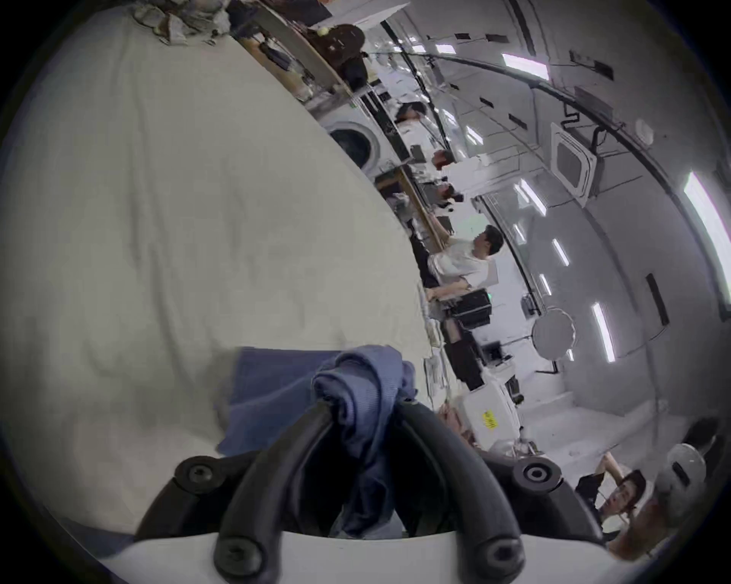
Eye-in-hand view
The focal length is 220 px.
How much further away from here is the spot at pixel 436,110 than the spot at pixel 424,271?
365.3 cm
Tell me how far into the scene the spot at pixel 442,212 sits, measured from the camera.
412.8 cm
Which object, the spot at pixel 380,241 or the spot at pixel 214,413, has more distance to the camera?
the spot at pixel 380,241
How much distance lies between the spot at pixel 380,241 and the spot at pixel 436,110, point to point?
802.6 cm
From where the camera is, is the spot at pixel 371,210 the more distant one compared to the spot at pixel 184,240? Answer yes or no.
yes
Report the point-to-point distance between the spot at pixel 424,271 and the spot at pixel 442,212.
293.8 cm
